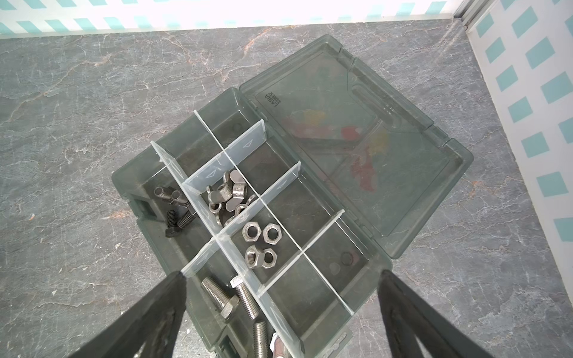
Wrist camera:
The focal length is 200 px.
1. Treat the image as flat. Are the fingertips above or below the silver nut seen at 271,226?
Below
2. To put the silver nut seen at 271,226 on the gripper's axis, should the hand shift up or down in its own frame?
Down
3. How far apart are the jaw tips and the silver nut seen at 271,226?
About 0.170 m
